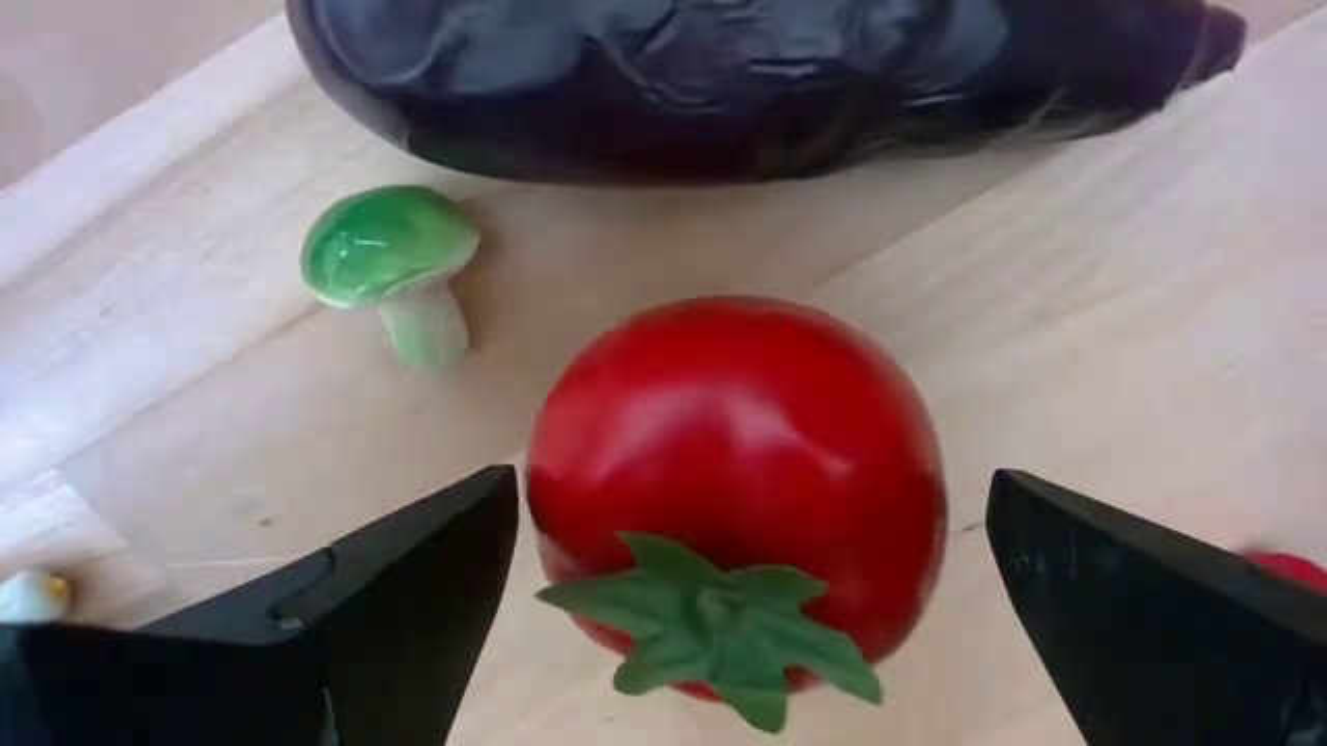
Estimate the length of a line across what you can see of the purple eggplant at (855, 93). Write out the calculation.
Physical size: about 14.7 cm
Endpoints: (326, 93), (1178, 93)
Apparent size = 1178 - 326 = 852 px
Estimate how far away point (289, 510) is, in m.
0.152
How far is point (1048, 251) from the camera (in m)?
0.147
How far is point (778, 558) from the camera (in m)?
0.099
